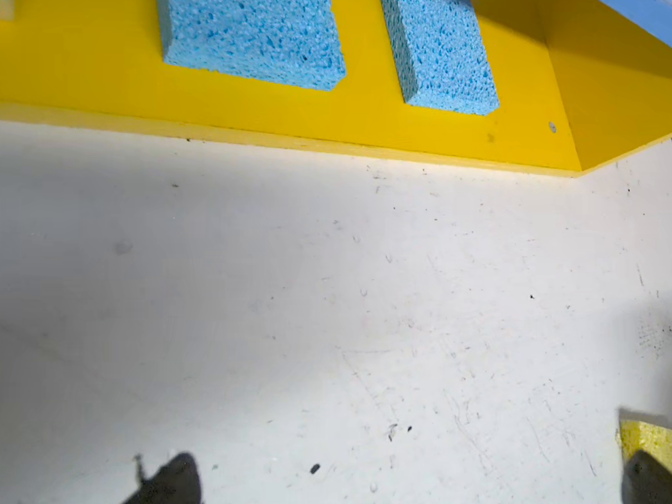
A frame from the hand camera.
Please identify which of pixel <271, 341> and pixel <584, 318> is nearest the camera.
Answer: Pixel <271, 341>.
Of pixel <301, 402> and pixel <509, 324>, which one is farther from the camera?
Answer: Pixel <509, 324>.
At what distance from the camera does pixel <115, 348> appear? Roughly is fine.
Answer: ~16 centimeters.
